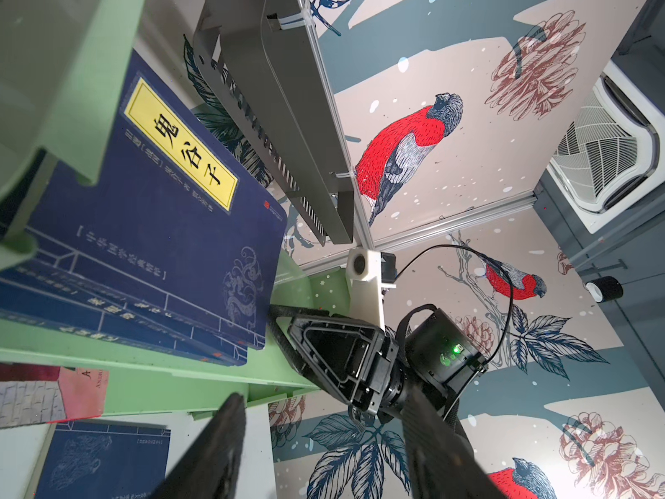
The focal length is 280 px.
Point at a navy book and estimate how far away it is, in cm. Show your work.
Location: (105, 461)
Opposite edges: (45, 460), (166, 460)
Span in the image = 166 − 45 = 121 px
Actual span ≈ 17.2 cm
Distance from the camera = focal length × actual span / span in the image = 280 × 17.2 / 121 = 39.8 cm
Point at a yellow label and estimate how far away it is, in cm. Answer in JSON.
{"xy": [147, 110], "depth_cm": 16.2}
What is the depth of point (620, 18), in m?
0.463
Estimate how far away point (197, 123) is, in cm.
19.7
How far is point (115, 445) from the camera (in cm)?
38.7
